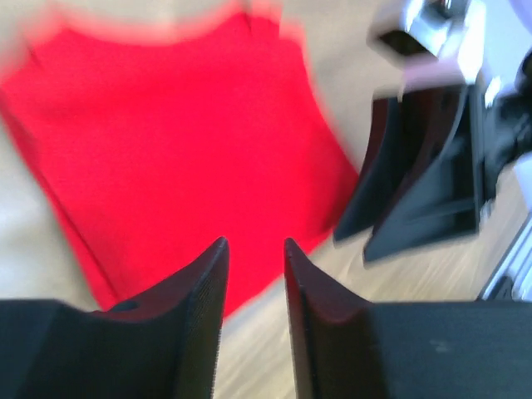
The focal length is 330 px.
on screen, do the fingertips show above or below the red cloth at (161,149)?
below
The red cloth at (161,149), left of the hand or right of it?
left
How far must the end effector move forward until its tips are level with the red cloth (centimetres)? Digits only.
9.4
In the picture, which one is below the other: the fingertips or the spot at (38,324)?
the spot at (38,324)
